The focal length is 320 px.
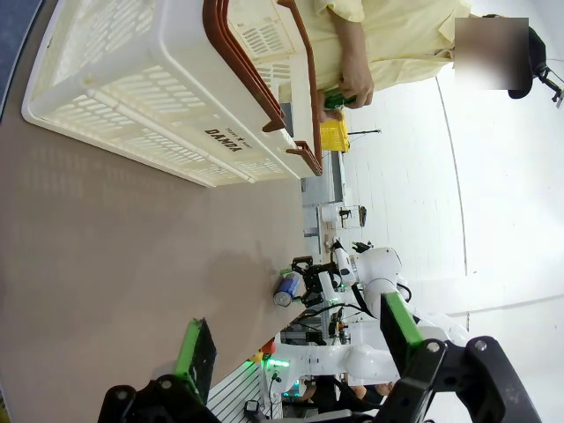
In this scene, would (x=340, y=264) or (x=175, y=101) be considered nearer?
(x=175, y=101)

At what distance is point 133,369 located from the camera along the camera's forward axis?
33.2 cm

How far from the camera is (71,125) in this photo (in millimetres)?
250

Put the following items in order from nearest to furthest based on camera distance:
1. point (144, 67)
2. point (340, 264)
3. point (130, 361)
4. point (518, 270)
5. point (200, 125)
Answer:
point (144, 67) < point (200, 125) < point (130, 361) < point (340, 264) < point (518, 270)

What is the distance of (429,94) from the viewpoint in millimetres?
4395

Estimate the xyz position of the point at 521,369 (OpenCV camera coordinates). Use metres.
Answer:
(3.856, 2.473, 3.690)

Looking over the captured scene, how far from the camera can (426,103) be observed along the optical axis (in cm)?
442.1

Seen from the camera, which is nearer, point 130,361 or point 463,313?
point 130,361

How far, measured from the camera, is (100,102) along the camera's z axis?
0.215 metres

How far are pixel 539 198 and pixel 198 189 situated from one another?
520.9 centimetres

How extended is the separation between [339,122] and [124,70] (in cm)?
113.6

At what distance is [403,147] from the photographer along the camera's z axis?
456.9 cm

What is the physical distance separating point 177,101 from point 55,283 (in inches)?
8.04

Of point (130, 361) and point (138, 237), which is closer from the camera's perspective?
point (130, 361)

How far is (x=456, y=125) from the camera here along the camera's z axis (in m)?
4.262

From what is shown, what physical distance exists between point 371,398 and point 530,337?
10.697 feet

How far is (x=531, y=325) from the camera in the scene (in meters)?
3.711

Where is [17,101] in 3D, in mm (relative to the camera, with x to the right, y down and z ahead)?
(-238, -103, 201)

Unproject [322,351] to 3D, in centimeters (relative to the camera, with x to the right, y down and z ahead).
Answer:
(14.1, 48.1, 107.1)

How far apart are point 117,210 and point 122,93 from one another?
6.77 inches

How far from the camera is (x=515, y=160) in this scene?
3915 mm

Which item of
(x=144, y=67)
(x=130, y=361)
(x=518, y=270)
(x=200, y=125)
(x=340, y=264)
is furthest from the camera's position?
(x=518, y=270)

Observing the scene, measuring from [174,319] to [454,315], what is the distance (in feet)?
15.891
